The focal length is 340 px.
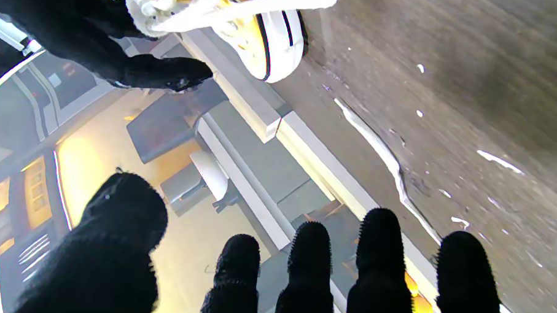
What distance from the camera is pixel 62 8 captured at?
6.55 inches

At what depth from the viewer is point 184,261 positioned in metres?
0.647

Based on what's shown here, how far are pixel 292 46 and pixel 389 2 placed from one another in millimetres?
133

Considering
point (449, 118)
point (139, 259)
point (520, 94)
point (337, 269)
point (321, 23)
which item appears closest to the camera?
point (139, 259)

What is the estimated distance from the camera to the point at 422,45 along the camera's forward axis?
0.145 m

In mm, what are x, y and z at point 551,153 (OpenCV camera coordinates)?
(100, -1, 116)

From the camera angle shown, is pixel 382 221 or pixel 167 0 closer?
pixel 382 221

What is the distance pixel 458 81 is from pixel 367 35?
0.065 metres

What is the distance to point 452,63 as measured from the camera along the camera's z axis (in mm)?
135

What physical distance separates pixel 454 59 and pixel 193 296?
23.83 inches

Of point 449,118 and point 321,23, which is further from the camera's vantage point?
point 321,23

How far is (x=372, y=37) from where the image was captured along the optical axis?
0.182 m

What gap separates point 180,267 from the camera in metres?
0.645

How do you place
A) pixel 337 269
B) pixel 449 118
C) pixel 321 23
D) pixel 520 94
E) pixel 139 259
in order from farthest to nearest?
pixel 337 269
pixel 321 23
pixel 449 118
pixel 520 94
pixel 139 259

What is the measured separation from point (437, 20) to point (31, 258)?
0.874 m

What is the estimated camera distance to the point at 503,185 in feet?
0.520

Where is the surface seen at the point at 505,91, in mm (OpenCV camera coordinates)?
(82, -23, 117)

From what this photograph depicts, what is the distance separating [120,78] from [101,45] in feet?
0.062

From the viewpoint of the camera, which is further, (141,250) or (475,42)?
(475,42)

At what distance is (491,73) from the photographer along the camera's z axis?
0.387 feet

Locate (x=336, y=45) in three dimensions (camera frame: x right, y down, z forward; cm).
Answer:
(4.2, -7.8, 23.8)

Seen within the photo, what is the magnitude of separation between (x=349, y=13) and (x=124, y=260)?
0.567 ft

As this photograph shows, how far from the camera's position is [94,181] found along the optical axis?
0.764 meters
